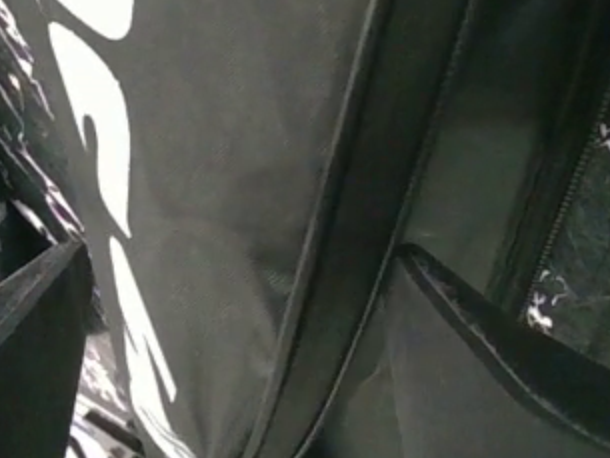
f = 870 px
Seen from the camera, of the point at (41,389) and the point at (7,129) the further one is the point at (7,129).
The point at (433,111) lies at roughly 12.4 cm from the camera.
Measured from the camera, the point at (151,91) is 17.0 cm away.
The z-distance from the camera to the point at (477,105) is 14.2 cm.
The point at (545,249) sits 18.4 cm from the camera.
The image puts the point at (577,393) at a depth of 8.7 cm.
